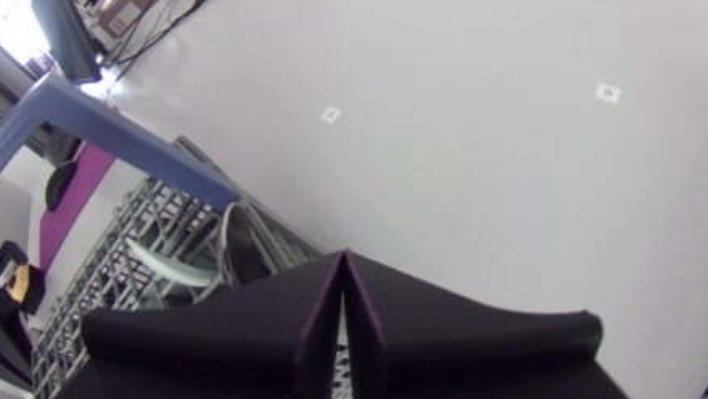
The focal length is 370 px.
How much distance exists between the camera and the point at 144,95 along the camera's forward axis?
23.97 inches

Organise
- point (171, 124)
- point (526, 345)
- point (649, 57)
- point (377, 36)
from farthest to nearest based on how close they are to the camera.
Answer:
point (171, 124)
point (377, 36)
point (649, 57)
point (526, 345)

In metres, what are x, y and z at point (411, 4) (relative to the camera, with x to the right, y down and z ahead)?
(0.063, -0.211, 0.354)

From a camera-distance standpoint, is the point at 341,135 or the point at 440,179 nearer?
the point at 440,179

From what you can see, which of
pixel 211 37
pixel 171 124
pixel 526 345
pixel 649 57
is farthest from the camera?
pixel 211 37

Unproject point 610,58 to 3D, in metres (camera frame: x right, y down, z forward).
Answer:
(0.199, -0.102, 0.216)

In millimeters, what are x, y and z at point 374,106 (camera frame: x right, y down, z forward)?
(17, -78, 304)

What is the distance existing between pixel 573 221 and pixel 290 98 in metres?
0.29

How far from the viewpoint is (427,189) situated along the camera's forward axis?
0.806 feet

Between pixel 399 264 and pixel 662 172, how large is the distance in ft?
0.60

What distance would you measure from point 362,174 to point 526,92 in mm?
140

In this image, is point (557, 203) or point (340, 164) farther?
point (340, 164)

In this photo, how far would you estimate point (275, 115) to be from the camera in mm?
363

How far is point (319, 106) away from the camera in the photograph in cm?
33.8

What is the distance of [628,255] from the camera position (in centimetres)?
16.3

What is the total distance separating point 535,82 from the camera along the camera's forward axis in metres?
0.24

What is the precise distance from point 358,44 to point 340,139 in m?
0.12

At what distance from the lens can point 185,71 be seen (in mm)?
551

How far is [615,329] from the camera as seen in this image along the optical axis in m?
0.15

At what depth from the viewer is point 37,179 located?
2.803 feet

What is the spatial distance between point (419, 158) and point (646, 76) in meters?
0.19

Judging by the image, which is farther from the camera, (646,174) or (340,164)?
(340,164)

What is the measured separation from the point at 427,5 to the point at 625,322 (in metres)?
0.34
